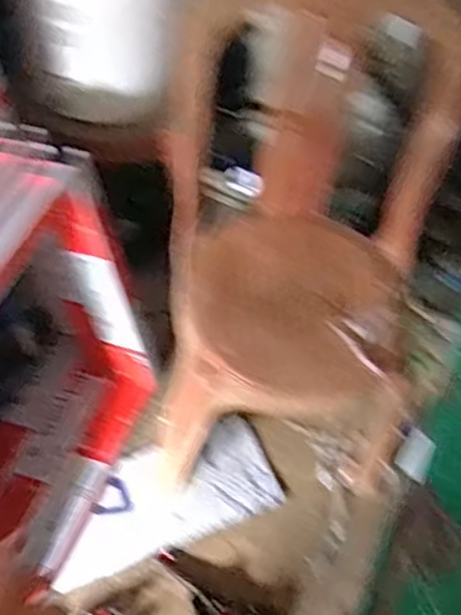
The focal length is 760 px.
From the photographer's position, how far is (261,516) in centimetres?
143.0

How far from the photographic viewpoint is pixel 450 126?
1140 mm

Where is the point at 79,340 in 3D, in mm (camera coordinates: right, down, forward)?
(-301, 69, 1519)

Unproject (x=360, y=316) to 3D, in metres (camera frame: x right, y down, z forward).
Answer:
(0.203, 0.015, 1.191)

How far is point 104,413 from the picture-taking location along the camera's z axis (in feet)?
4.82

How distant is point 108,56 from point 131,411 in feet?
2.11

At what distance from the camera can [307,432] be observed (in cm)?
155.4

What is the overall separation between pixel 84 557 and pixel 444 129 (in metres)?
0.94

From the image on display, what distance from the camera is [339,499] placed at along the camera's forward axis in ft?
4.81

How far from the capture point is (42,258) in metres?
1.39

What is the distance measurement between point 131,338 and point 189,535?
38.2 cm

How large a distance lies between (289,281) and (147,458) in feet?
1.62

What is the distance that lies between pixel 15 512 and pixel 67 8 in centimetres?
85.0

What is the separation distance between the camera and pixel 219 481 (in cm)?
146.3

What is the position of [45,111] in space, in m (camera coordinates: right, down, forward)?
(-0.327, -0.342, 1.373)

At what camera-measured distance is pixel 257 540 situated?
4.603 ft

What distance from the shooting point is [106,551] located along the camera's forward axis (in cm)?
136.4

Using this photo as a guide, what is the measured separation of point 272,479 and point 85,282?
0.53 meters
